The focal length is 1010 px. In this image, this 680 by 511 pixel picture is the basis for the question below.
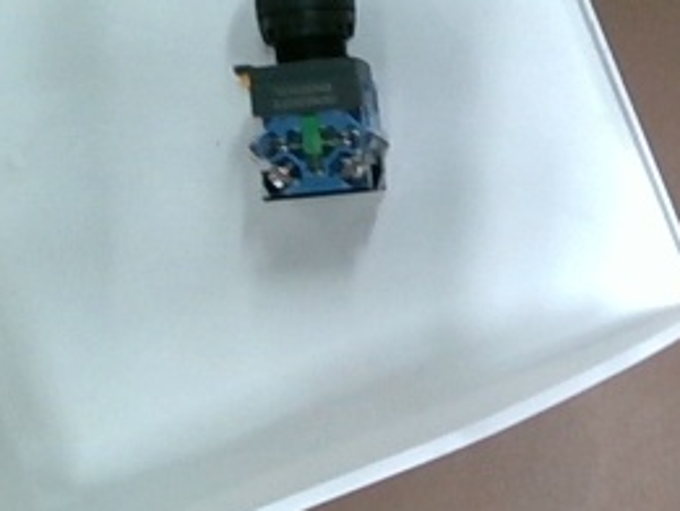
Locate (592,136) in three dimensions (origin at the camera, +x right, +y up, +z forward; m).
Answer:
(0.085, 0.040, 0.330)

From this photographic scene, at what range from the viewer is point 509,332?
0.336 meters

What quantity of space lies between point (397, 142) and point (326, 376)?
83mm

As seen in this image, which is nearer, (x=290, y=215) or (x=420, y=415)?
(x=420, y=415)

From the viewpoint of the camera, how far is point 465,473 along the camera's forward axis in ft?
1.322

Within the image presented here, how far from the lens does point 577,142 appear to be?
0.331 m

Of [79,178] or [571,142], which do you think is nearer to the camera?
[571,142]

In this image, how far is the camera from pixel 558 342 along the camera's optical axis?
329 mm

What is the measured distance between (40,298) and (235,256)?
0.218 feet

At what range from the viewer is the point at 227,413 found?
0.352m

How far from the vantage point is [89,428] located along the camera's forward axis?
0.356m

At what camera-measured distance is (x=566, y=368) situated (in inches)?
12.02

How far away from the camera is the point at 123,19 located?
357 mm

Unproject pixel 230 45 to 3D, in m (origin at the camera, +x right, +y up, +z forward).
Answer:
(-0.036, 0.071, 0.353)

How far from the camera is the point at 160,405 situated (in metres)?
0.354

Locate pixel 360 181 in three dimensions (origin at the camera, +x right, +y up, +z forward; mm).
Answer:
(7, 23, 316)

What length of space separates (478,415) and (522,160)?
0.092 m

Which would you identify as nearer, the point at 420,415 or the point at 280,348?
the point at 420,415

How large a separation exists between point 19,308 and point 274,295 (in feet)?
0.279

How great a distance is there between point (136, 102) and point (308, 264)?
80mm

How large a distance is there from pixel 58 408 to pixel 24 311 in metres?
0.034
